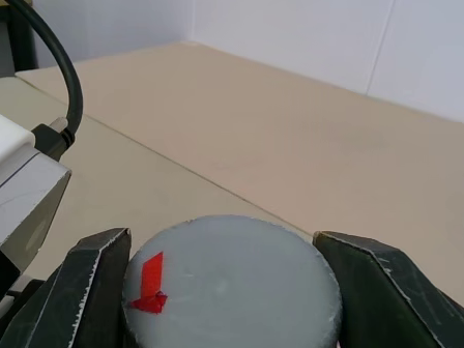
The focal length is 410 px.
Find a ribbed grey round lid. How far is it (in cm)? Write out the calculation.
Position in the image: (232, 306)
Edge pixels: (124, 312), (340, 312)
Size in pixels = 340 − 124 = 216 px
Physical size ≈ 4.2 cm
Distance from the camera = focal length × physical size ÷ size in pixels = 410 × 4.2 ÷ 216 = 8.0 cm
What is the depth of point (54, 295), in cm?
7.0
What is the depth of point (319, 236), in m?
0.098
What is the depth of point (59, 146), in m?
0.123
